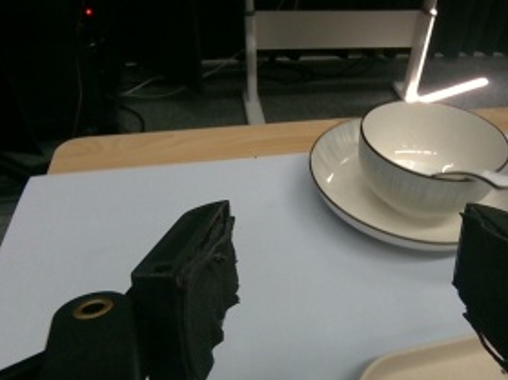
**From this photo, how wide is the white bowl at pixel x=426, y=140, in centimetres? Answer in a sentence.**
The real width of the white bowl at pixel x=426, y=140 is roughly 10.8 cm.

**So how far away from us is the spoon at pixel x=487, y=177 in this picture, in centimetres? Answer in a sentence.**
The estimated depth of the spoon at pixel x=487, y=177 from the camera is 26.5 cm.

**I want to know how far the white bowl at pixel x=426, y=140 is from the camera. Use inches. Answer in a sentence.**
From the lens, the white bowl at pixel x=426, y=140 is about 13.8 in away.

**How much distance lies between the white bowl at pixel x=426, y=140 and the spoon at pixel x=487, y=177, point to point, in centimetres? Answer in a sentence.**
The 3D distance between the white bowl at pixel x=426, y=140 and the spoon at pixel x=487, y=177 comes to 9.6 cm.

